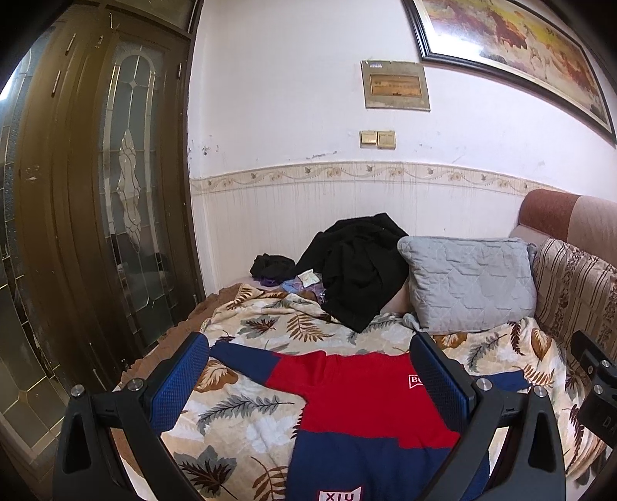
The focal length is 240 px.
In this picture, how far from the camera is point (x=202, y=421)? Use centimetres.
38.8 cm.
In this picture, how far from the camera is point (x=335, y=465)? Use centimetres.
30.7 cm.
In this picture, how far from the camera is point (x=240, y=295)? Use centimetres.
90.0 cm.
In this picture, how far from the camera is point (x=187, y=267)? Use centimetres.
124.3 cm.
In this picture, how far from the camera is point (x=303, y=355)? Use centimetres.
60.1 cm.
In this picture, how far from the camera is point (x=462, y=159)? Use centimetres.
87.0 cm.
